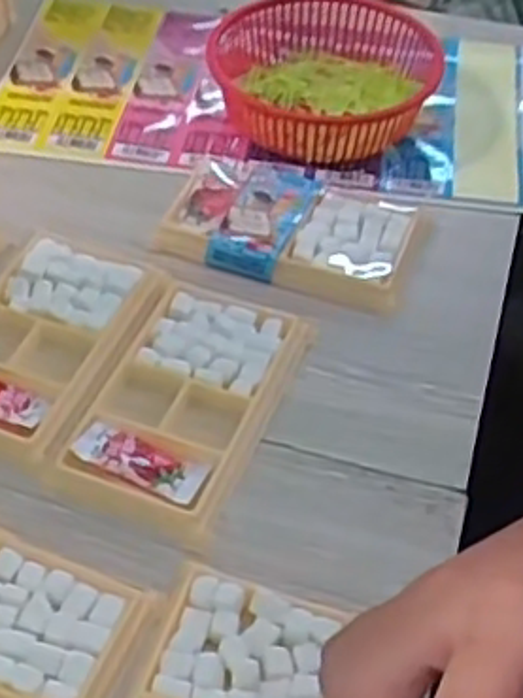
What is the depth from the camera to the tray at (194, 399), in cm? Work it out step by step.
Opposite edges: (234, 299), (122, 516)
Real size parallel to the image plane ≈ 11.4 cm
Size in the image = sqrt((234 - 122)^2 + (516 - 299)^2) = 244 px
Focal length ≈ 1070 px
Distance = focal length * real size / size in the image = 1070 * 11.4 / 244 = 50.0 cm
